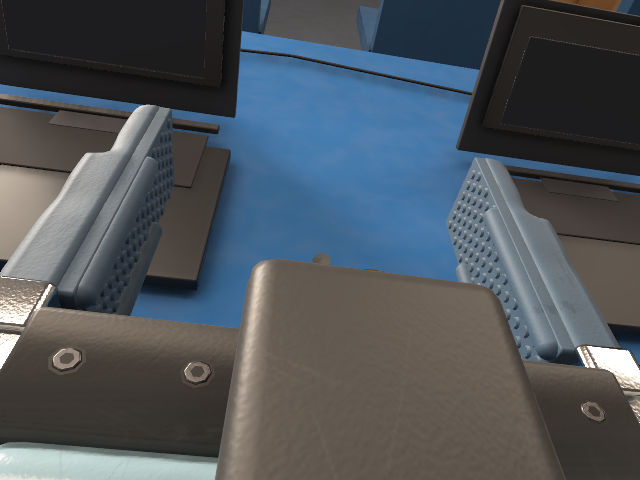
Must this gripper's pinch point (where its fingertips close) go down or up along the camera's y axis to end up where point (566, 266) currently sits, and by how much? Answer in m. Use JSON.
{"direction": "down", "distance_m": 0.030}

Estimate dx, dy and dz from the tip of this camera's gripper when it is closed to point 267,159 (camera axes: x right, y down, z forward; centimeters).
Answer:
(-6.8, -8.0, 45.3)

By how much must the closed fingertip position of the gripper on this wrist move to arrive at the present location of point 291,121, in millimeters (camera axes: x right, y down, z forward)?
(-42, -150, 537)

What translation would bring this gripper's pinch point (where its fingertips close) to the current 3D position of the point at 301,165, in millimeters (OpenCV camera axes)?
(-24, -73, 455)

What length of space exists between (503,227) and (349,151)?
0.544 meters

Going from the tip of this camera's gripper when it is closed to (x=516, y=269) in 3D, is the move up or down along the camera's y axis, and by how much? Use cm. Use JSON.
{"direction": "down", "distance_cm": 3.0}

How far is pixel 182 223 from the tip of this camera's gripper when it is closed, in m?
0.338

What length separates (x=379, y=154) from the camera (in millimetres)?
664

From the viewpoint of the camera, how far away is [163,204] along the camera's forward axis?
0.148 m

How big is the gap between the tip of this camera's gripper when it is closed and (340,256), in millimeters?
343

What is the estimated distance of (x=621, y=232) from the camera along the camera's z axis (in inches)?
22.66

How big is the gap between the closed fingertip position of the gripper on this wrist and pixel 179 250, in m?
0.313

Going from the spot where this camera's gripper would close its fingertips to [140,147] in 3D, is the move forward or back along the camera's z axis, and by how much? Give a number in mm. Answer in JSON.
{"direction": "back", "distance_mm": 32}

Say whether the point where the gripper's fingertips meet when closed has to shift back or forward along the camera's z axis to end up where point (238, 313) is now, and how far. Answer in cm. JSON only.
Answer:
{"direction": "forward", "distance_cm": 26.4}

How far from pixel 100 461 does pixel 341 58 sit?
0.932 meters

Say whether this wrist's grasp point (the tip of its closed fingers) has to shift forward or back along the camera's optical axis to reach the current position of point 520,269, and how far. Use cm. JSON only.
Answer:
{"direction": "back", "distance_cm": 4.2}

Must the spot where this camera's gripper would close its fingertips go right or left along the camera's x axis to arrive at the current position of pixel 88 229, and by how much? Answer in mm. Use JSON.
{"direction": "left", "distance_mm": 48}

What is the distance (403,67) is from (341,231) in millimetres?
534

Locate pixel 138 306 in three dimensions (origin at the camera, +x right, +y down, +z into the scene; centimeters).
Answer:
(-15.6, 5.7, 40.8)

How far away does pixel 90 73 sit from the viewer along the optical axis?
59.8cm
